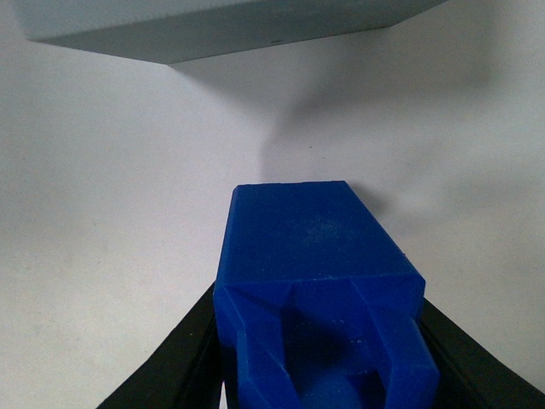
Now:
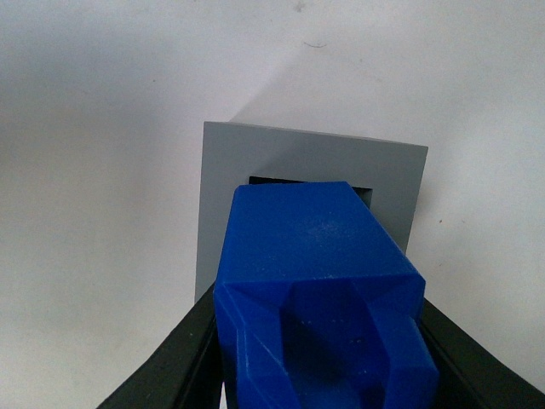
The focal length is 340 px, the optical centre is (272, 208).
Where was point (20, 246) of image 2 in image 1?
out of view
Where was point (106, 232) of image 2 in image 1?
out of view
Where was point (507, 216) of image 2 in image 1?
out of view
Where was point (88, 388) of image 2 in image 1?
[51, 321]
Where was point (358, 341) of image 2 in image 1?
on the gripper
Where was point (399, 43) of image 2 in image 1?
out of view
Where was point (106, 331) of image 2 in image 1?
[39, 231]
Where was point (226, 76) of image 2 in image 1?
out of view
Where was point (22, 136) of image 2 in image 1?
out of view
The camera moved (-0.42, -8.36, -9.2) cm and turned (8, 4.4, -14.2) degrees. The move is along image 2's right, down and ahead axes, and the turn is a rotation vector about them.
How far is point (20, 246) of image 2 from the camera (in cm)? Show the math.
Same point in image 1: out of view, so can't triangulate
Depth by eye ≈ 22.2 cm
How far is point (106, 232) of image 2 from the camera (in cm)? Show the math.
Same point in image 1: out of view, so can't triangulate
Depth by eye ≈ 22.3 cm
